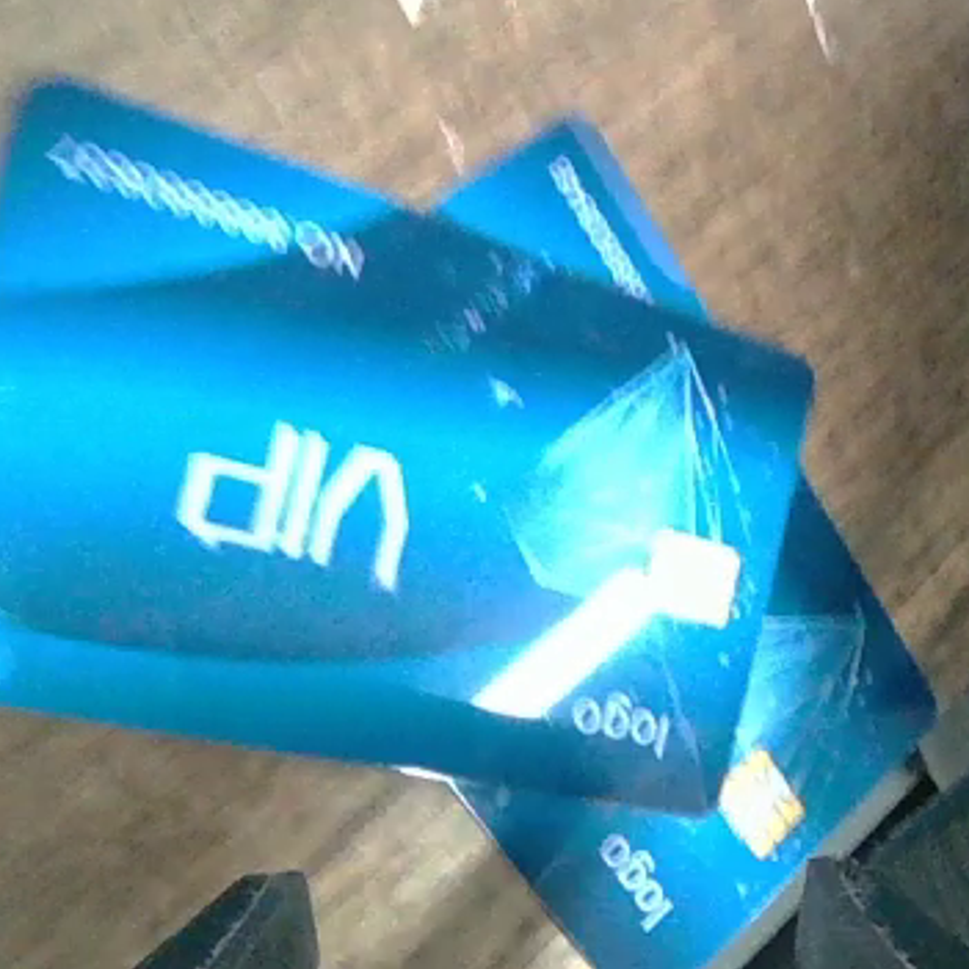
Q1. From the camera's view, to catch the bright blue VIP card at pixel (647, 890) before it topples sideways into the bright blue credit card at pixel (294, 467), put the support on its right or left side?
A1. Left.

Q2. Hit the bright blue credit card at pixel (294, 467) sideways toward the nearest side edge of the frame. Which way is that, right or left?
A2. Left.

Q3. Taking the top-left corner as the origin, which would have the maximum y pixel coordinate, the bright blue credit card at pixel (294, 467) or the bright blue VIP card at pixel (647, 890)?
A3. The bright blue VIP card.

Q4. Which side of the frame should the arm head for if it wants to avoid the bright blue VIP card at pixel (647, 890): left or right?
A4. Left.

